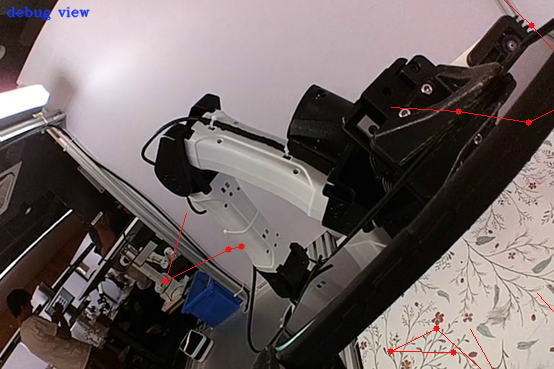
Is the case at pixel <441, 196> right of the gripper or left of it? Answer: right
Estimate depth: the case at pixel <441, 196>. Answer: about 6.5 cm
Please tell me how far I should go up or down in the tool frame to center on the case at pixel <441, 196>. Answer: up 6.1 cm
